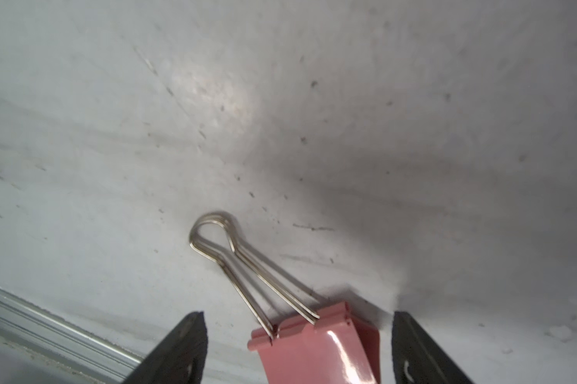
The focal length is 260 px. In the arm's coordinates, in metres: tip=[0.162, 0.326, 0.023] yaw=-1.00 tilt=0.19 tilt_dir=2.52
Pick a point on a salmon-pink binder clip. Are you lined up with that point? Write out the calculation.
Salmon-pink binder clip: at (319, 353)
Spot straight below the gripper: (304, 308)
Offset right in the image ≈ 0.007 m
Offset up in the image ≈ -0.019 m
Image right, in the arm's axes = (cos(yaw), sin(yaw)) = (cos(-1.00), sin(-1.00)) = (0.540, -0.841)
Image up, in the arm's axes = (-sin(yaw), cos(yaw)) = (0.841, 0.540)
Move = offset right × image right + offset up × image up = 0.007 × (0.540, -0.841) + (-0.019) × (0.841, 0.540) = (-0.012, -0.016) m
New position = tip + move = (0.162, 0.326) + (-0.012, -0.016) = (0.150, 0.310) m
Length of the move = √((-0.012)² + (-0.016)²) = 0.02000 m
Lined up (within 0.02 m)? 0.02000 ≥ 0.02, so no
